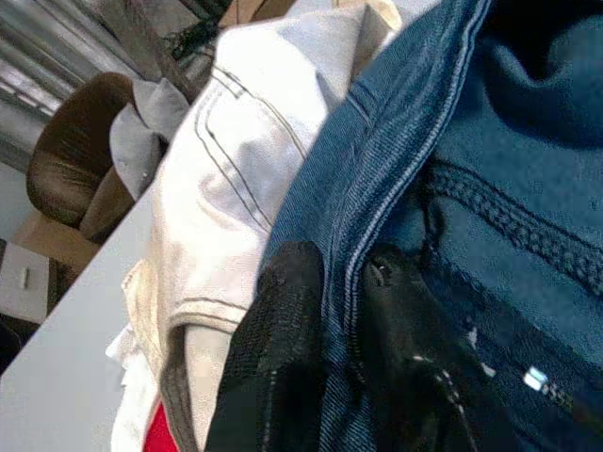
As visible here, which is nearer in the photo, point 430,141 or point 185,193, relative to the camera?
point 430,141

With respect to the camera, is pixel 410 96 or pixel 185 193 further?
pixel 185 193

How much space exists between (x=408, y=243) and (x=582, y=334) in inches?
1.85

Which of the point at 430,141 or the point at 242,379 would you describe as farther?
the point at 430,141

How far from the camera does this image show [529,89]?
0.107 metres

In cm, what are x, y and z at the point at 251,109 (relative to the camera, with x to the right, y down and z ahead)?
(-2.3, -5.6, 17.4)

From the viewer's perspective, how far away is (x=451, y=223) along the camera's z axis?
105 millimetres

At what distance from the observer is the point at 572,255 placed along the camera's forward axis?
0.097 metres

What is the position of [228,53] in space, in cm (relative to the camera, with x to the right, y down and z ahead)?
(-4.1, -10.0, 21.0)

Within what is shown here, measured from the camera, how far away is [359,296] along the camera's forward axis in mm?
81

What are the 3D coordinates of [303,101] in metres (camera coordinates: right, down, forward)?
(0.001, -0.063, 0.183)

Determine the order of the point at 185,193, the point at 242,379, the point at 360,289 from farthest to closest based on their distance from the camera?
the point at 185,193, the point at 360,289, the point at 242,379

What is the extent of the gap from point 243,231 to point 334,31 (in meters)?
0.160

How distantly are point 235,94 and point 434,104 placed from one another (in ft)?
0.379

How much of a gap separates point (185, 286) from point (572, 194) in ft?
0.405

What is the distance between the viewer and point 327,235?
0.319 ft

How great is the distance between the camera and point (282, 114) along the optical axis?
17.4cm

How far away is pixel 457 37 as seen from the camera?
0.099 meters

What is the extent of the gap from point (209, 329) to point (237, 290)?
16 mm

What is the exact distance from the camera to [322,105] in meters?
0.189

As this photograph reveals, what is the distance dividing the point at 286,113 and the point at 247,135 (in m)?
0.024

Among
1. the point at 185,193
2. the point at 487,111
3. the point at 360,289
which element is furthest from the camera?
the point at 185,193

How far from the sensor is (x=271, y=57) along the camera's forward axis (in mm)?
199
